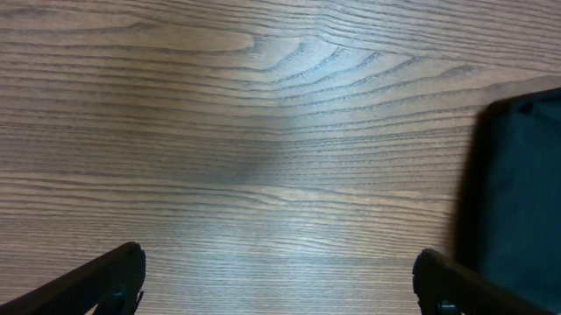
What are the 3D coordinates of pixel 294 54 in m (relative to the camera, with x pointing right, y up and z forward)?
(0.011, 0.081, 0.222)

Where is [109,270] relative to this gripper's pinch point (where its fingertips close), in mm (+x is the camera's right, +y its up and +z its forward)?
(-45, 3, -20)

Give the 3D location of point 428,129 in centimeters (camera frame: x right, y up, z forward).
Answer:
(13.0, 2.5, 25.2)

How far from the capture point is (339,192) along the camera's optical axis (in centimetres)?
26.0

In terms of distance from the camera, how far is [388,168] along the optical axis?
258mm

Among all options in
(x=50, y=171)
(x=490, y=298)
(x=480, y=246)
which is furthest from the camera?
(x=480, y=246)

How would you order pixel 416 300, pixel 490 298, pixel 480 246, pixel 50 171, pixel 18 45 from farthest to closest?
pixel 416 300
pixel 480 246
pixel 50 171
pixel 18 45
pixel 490 298

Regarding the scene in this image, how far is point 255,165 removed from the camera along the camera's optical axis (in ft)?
0.801

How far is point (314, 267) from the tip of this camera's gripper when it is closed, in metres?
0.202

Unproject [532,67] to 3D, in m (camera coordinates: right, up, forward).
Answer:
(0.219, 0.079, 0.246)

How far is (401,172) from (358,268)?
106 mm

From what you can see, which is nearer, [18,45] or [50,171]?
[18,45]

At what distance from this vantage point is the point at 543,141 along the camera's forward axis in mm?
252

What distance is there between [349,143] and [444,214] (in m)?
0.127

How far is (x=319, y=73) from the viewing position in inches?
8.99

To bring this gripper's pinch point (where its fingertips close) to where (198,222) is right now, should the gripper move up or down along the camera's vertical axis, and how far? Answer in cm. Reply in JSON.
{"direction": "down", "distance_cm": 2.4}

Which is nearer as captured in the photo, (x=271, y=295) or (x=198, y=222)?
(x=198, y=222)

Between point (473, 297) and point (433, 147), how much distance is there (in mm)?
215

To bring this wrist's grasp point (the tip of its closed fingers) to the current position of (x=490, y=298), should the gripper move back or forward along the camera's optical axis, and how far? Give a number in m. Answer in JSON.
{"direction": "back", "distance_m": 0.032}

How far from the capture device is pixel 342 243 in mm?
276

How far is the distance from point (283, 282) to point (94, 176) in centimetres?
19.6

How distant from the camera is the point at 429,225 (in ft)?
0.921

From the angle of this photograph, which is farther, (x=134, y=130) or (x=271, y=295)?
(x=271, y=295)

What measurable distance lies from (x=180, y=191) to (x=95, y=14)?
0.476ft

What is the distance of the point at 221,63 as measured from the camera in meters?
0.218

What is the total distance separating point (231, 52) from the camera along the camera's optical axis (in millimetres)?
217

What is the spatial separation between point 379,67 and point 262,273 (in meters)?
0.215
